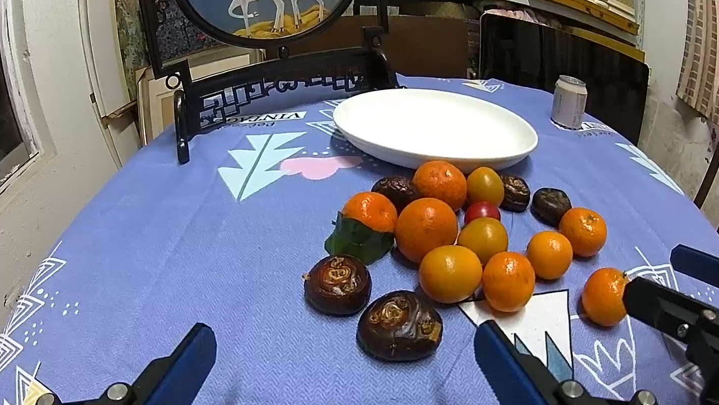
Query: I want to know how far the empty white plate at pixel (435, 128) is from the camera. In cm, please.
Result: That's 39.1 centimeters.
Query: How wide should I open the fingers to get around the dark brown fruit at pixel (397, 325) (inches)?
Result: Around 1.8 inches across.
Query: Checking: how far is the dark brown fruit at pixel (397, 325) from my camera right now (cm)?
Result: 15.6 centimeters.
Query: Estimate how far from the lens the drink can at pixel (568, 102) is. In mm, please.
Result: It's about 402 millimeters away.
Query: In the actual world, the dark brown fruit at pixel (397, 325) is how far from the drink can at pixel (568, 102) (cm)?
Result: Looks like 51.8 centimeters.
